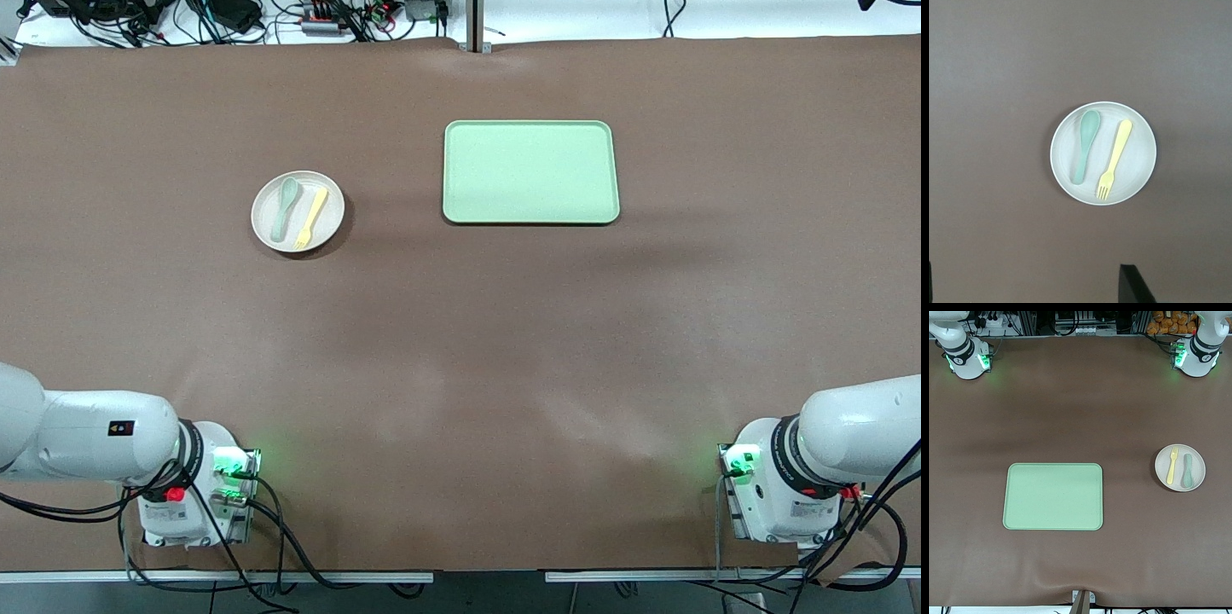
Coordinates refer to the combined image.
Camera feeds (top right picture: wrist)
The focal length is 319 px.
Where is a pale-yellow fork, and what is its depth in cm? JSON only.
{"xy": [1115, 158], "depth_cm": 61.5}
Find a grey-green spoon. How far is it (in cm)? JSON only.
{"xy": [1083, 146], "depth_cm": 60.8}
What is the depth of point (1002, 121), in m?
0.616
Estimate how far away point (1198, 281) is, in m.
0.668
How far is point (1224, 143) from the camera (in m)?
0.612
